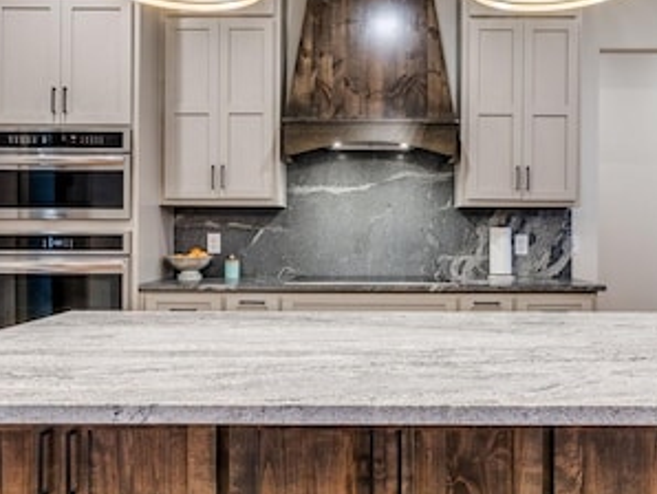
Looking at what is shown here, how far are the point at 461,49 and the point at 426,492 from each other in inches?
124

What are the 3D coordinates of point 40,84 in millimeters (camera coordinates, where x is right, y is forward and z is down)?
(-1500, 3970, -852)

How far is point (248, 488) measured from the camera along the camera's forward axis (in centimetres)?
151

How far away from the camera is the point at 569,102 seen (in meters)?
4.09

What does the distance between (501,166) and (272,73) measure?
139 cm

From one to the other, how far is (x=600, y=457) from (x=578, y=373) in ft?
0.57

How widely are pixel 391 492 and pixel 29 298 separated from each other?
2998 millimetres

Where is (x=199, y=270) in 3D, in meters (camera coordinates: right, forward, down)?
(-0.74, 4.37, 0.13)

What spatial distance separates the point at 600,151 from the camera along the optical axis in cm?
555

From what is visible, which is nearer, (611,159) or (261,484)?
(261,484)

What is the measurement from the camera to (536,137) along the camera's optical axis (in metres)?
4.12

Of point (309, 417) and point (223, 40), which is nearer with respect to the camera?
point (309, 417)

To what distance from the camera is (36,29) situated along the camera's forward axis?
397 cm

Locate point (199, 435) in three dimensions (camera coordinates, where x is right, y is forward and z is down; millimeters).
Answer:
(-256, 1517, 379)

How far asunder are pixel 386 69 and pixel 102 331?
2508mm

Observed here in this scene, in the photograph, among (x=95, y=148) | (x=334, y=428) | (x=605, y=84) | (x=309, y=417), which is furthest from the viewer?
(x=605, y=84)

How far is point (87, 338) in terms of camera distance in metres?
2.01

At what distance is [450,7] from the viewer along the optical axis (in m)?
4.39

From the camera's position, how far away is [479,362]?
1.62 metres

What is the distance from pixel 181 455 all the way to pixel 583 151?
137 inches

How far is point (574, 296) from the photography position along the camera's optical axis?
3.85 m

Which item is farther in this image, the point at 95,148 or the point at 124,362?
the point at 95,148

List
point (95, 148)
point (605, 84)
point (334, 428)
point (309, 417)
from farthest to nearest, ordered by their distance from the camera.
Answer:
point (605, 84) → point (95, 148) → point (334, 428) → point (309, 417)
